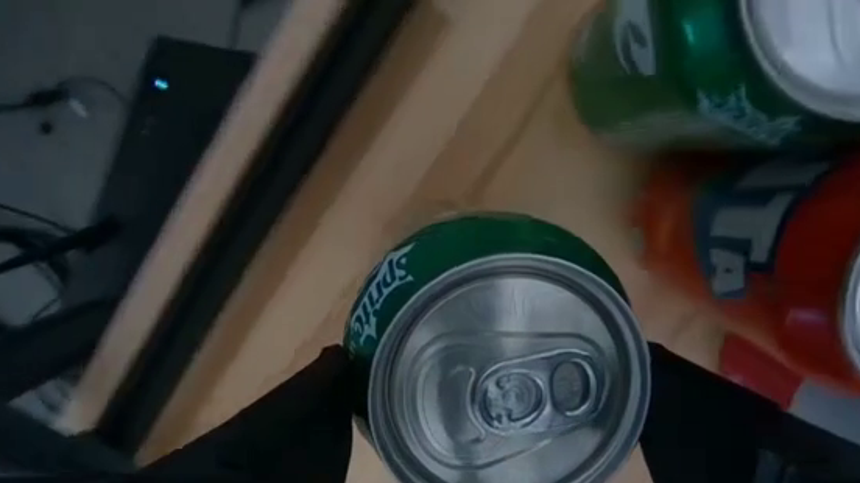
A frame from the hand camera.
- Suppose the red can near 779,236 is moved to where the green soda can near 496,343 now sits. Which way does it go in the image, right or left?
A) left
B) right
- A
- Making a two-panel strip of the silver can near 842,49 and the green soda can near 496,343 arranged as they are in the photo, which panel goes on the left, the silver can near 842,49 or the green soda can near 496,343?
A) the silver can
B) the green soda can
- B
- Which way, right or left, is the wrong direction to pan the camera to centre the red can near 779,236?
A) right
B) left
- B
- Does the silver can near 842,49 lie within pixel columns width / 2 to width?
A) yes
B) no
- A
